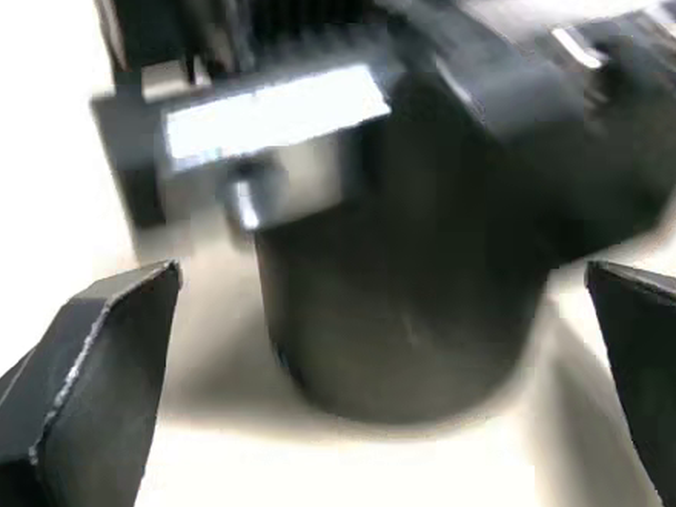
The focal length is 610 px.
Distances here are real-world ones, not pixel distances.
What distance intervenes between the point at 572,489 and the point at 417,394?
2.8 cm

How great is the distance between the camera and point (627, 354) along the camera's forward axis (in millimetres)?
86

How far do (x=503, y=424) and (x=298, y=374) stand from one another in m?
0.04

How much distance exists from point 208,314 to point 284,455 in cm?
3.1

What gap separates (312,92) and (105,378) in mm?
40

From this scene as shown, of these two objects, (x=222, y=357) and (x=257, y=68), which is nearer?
(x=257, y=68)

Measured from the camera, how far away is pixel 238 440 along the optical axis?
0.318 ft

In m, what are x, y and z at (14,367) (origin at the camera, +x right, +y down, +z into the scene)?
(-0.036, 0.013, 0.065)

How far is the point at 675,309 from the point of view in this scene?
0.246 feet

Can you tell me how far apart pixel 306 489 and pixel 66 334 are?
1.75 inches

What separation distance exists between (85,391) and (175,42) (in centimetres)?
3.9

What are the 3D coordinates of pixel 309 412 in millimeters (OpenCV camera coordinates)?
(-5, 27, 101)

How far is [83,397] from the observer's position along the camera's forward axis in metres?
0.06

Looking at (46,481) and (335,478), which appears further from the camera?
(335,478)

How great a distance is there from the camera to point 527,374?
106mm

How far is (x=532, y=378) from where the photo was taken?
0.346ft

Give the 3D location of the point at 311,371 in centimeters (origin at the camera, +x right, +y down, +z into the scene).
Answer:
(-0.5, 1.9, 9.7)

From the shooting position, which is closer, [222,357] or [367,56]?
[367,56]

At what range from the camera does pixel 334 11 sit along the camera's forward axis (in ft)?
0.23

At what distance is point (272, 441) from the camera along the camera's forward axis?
0.10 m

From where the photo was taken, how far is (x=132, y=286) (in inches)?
3.07
